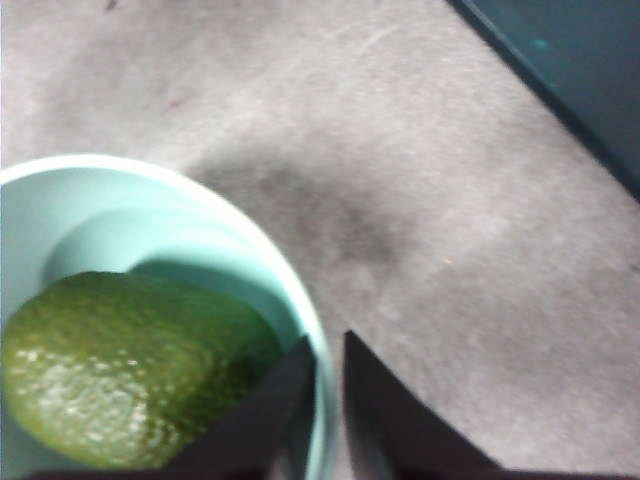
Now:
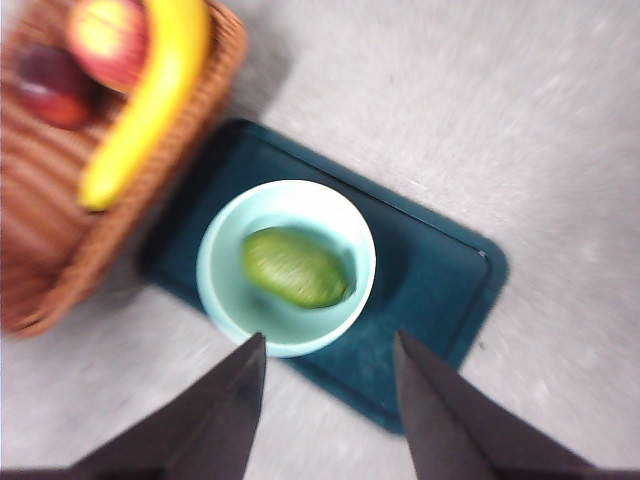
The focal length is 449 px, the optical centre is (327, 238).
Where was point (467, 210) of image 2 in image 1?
out of view
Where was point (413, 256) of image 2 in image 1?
out of view
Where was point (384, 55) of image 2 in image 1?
out of view
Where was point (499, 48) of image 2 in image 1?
out of view
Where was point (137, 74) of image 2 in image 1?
out of view
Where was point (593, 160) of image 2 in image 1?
out of view
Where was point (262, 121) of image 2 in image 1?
out of view
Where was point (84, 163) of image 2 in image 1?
out of view
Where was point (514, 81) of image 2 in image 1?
out of view
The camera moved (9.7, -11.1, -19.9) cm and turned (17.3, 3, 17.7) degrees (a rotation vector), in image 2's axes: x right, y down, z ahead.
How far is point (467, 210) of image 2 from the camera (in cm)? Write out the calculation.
In image 1: out of view, so can't triangulate
Depth by eye ~ 36.2 cm
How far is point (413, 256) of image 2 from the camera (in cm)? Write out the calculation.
In image 1: out of view, so can't triangulate
Depth by eye ~ 35.6 cm
